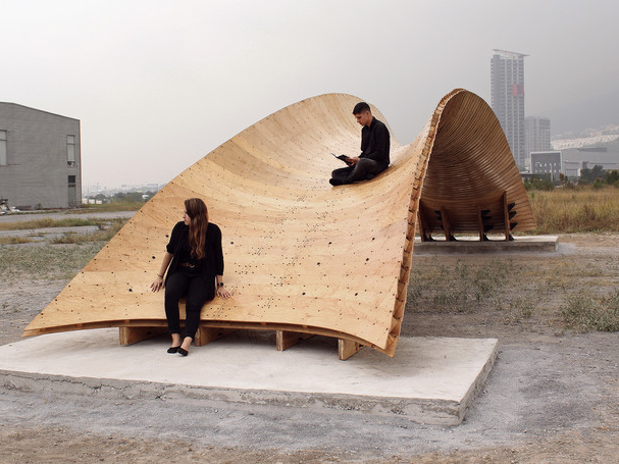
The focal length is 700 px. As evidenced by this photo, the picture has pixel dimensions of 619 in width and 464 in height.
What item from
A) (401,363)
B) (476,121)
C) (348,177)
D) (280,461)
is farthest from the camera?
(476,121)

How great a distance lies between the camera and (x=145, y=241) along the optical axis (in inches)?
243

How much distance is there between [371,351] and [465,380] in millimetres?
1015

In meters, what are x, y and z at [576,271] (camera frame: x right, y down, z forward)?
(4.00, 0.60, 10.51)

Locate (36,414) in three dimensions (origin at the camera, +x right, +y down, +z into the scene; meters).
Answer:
(-1.65, 1.10, 4.17)

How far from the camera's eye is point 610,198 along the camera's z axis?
22273 millimetres

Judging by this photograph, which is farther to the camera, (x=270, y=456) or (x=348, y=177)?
(x=348, y=177)

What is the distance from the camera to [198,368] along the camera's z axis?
15.5ft

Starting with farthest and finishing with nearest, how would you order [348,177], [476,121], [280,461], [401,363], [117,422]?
[476,121], [348,177], [401,363], [117,422], [280,461]

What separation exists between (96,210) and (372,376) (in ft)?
136

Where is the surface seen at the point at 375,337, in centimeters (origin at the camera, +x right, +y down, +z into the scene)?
(43, 68, 452)

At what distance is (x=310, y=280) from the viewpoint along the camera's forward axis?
536 cm

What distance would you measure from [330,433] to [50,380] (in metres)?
2.06

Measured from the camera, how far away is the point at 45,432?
3.83 meters

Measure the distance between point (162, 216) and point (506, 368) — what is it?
328cm

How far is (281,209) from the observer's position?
6.62 m

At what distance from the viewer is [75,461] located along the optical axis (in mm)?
3370

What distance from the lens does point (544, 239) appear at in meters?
14.0

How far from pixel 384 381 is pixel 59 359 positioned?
7.96 ft

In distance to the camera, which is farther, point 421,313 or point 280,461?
point 421,313

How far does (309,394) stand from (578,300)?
14.6 feet

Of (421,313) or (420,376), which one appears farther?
(421,313)

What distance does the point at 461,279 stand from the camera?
10.3 metres
